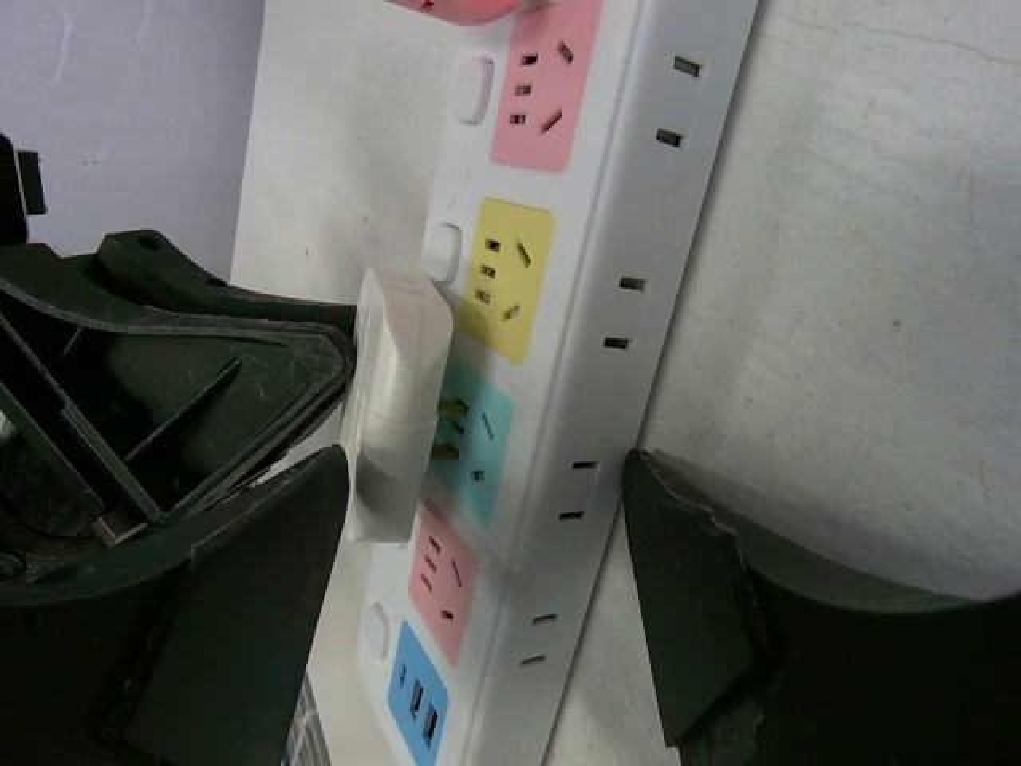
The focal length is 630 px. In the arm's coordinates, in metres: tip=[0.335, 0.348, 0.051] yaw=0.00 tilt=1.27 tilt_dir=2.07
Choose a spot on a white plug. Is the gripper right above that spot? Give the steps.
White plug: pixel (406, 323)
Going straight down, the gripper lands at: (484, 462)
Error right in the picture: about 0.000 m
Error up in the picture: about 0.031 m
Picture right, in the arm's axes = (cos(yaw), sin(yaw)) = (cos(0.00), sin(0.00)) = (1.000, 0.000)
Picture up, in the arm's axes = (-sin(yaw), cos(yaw)) = (0.000, 1.000)
Move = error right * picture right + error up * picture up = 0.000 * (1.000, 0.000) + 0.031 * (0.000, 1.000) = (0.000, 0.031) m
Target = tip + move = (0.335, 0.348) + (0.000, 0.031) = (0.335, 0.379) m
Distance to move = sqrt(0.000^2 + 0.031^2) = 0.031 m
Lined up (within 0.02 m)? 0.031 >= 0.02, so no
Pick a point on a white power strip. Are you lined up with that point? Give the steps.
White power strip: pixel (559, 238)
Going straight down, the gripper lands at: (484, 462)
Error right in the picture: about 0.032 m
Error up in the picture: about 0.045 m
Picture right, in the arm's axes = (cos(yaw), sin(yaw)) = (cos(0.00), sin(0.00)) = (1.000, 0.000)
Picture up, in the arm's axes = (-sin(yaw), cos(yaw)) = (0.000, 1.000)
Move = error right * picture right + error up * picture up = 0.032 * (1.000, 0.000) + 0.045 * (0.000, 1.000) = (0.032, 0.045) m
Target = tip + move = (0.335, 0.348) + (0.032, 0.045) = (0.367, 0.393) m
Distance to move = sqrt(0.032^2 + 0.045^2) = 0.055 m
Lined up (within 0.02 m)? 0.055 >= 0.02, so no
